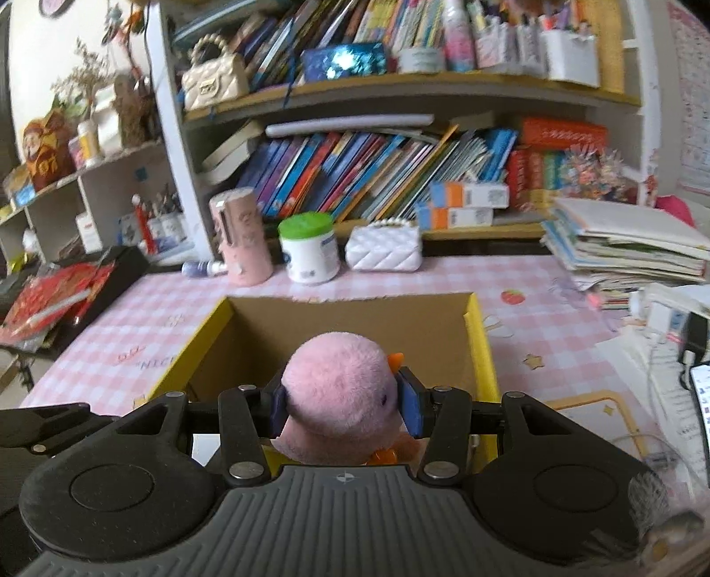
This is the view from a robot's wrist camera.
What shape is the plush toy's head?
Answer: Round, like a ball
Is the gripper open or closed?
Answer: The gripper is partly open, with its fingers holding a soft toy between them.
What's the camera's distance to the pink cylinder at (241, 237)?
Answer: Estimated at 0.548 meters.
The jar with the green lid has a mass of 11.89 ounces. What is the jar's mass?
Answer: 11.89 ounces
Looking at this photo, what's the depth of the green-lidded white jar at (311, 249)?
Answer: It's roughly 0.529 meters from the lens.
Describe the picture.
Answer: A black gripper holds a pink plush toy by an open box on a pink checked tablecloth, with shelves of books behind.
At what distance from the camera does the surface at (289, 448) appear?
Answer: Maybe 0.113 meters.
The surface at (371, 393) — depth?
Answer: The depth is 0.110 meters.
